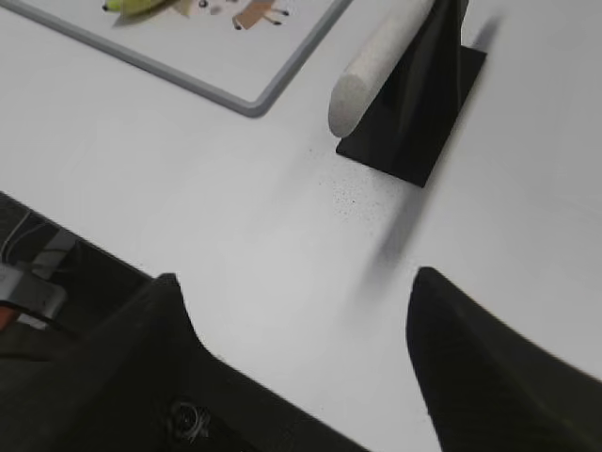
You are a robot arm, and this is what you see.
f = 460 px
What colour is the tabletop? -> The tabletop is white.
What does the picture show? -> A wrist-camera view of dark gripper fingers over a white table, with a black stand against a pale cylindrical object and part of a grey-edged white board with colourful pictures or items on it.
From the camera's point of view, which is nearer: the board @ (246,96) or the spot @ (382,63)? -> spot @ (382,63)
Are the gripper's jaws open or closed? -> Open
